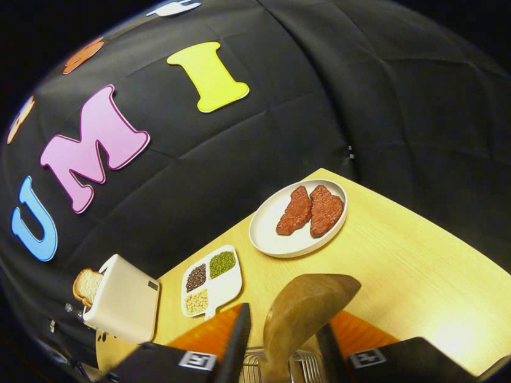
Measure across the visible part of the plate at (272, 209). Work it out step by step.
True size ≈ 20.0 cm
Opposite edges: (251, 243), (346, 195)
Size in the image = sqrt((346 - 251)^2 + (243 - 195)^2) = 106 px
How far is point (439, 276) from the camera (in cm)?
16.9
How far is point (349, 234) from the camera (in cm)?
29.4
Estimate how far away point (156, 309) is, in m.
0.365
